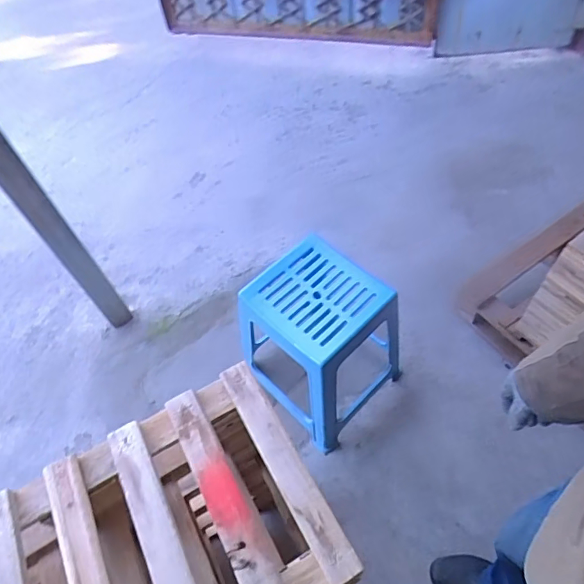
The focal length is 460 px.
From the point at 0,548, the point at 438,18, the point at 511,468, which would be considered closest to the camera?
the point at 0,548

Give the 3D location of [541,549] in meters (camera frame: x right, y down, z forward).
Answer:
(0.290, 0.300, 0.537)

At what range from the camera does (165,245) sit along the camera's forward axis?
1716 mm

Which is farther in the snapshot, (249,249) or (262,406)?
(249,249)

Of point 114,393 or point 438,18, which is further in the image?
point 438,18

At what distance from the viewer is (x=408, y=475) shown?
1.249 m

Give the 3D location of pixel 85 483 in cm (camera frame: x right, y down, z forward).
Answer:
(-30.9, 28.8, 69.7)

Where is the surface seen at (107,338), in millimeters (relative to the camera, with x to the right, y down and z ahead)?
(-613, 156, 1542)

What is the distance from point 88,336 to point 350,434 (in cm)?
90.8

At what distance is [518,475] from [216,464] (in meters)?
0.895

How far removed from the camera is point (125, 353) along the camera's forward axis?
1.509 meters

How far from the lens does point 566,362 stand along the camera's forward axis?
561 mm

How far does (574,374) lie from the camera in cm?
55.1

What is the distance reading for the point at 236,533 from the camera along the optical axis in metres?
0.641

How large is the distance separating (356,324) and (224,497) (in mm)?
503

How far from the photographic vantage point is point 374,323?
1.070 m

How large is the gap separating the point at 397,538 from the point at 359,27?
194.7cm

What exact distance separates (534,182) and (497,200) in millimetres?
155

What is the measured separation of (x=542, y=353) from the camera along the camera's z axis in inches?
24.29

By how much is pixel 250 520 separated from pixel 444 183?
1.546 meters

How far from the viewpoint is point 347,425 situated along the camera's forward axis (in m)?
1.304

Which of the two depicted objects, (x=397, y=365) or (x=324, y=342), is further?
(x=397, y=365)

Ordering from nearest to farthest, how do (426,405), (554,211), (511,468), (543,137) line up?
1. (511,468)
2. (426,405)
3. (554,211)
4. (543,137)
